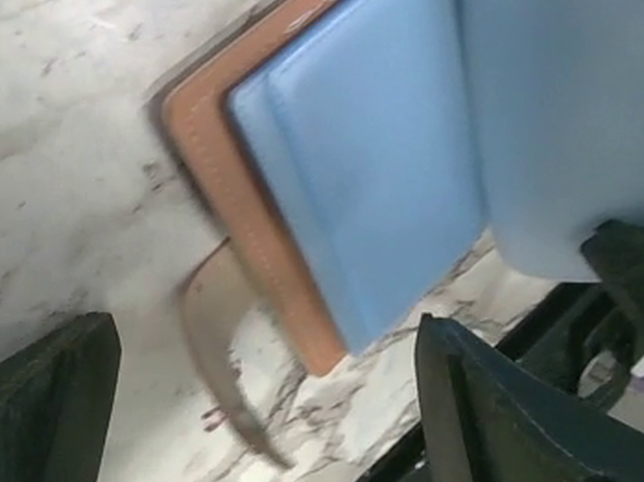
(1) Which direction, left or right, aligns the end effector with the card holder at (526, 76)?
Solution: right
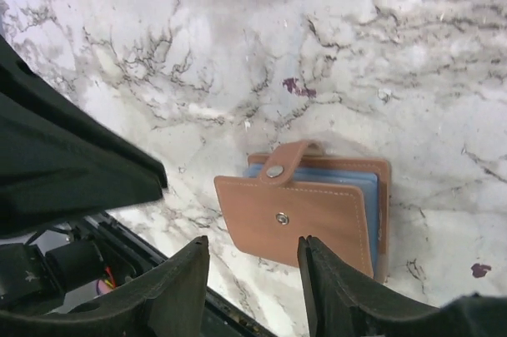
(2) Which direction, left or right, aligns the end effector with the small purple stain at (480, 270)?
Solution: right
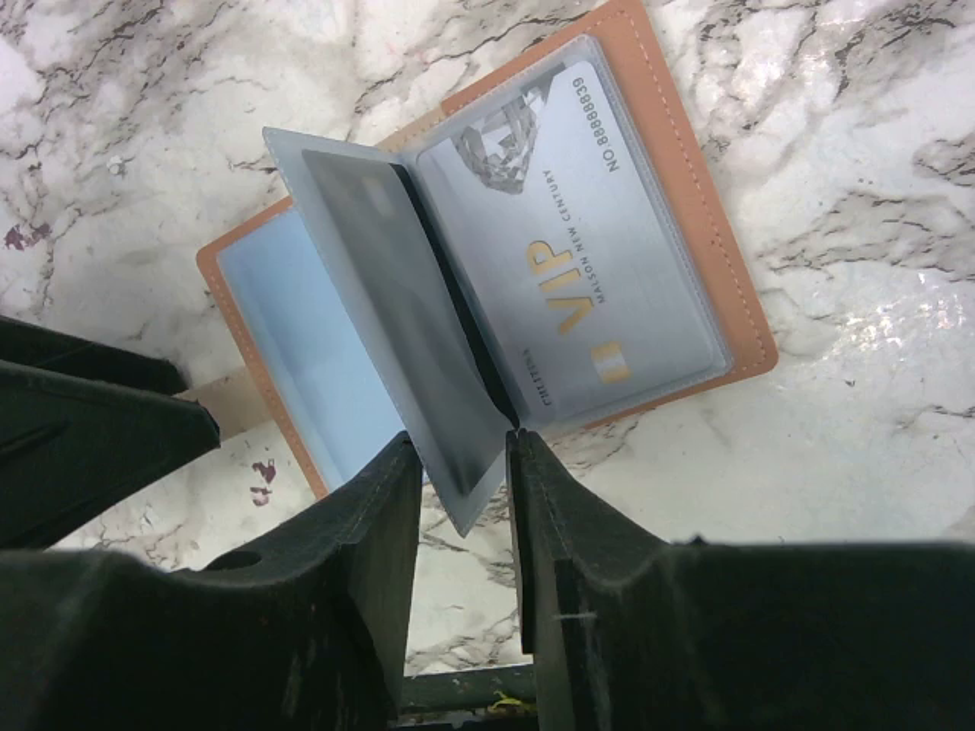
(3) Which direction, left or right, aligns the end effector with the wallet at (523, 262)?
Solution: right
